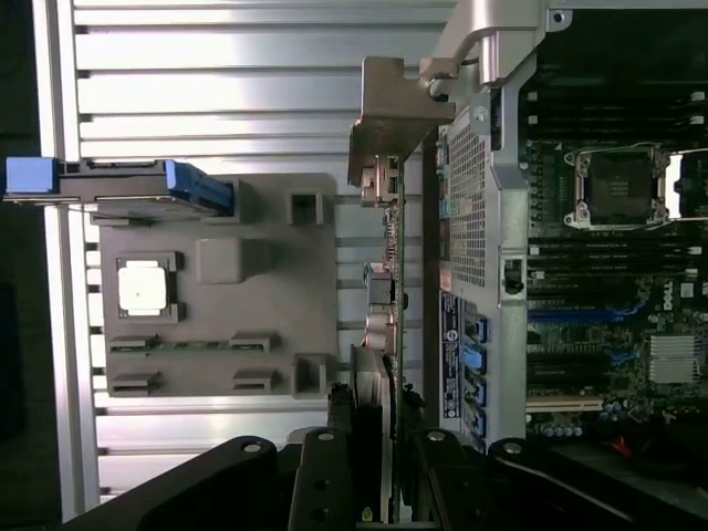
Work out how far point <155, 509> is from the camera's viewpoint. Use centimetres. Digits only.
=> 7.6
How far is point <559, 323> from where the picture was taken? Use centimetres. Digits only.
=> 40.0
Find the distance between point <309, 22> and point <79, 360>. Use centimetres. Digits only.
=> 38.6
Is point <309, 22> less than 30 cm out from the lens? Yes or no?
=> no
